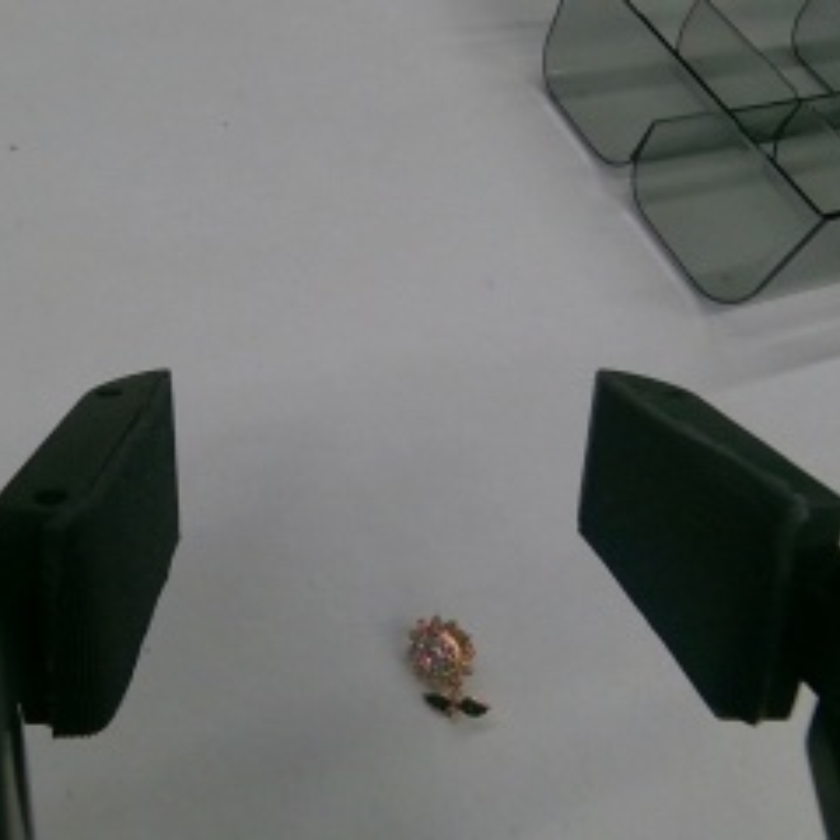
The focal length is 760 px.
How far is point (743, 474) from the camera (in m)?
0.08
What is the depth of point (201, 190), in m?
0.23
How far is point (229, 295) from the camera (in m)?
0.21
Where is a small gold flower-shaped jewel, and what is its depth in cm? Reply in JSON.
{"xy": [442, 652], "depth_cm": 15.7}
